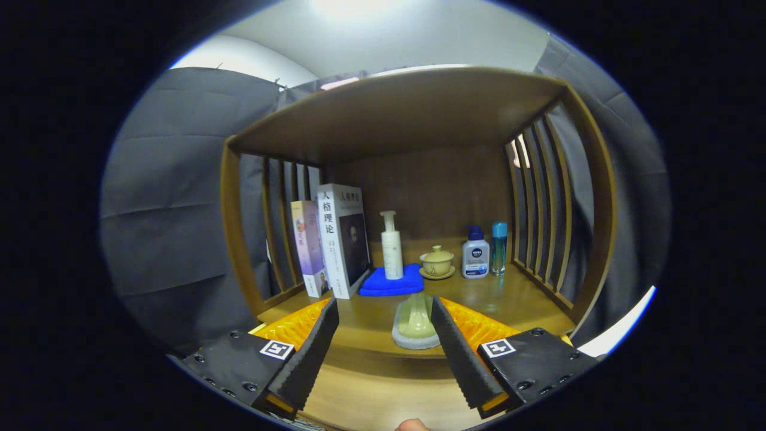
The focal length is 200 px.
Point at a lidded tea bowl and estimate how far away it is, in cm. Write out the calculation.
Pixel: (437, 262)
Edge pixels: (421, 262), (452, 262)
Size in the image = 452 - 421 = 31 px
Physical size ≈ 7.1 cm
Depth = focal length · physical size / size in the image = 200 · 7.1 / 31 = 45.8 cm
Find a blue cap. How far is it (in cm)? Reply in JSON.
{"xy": [476, 233], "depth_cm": 40.1}
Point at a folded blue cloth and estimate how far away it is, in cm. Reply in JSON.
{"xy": [391, 285], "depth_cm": 39.3}
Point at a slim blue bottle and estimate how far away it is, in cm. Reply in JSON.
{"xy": [499, 248], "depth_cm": 39.4}
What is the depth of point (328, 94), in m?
0.19
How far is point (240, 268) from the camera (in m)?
0.27
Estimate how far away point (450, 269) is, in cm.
45.6
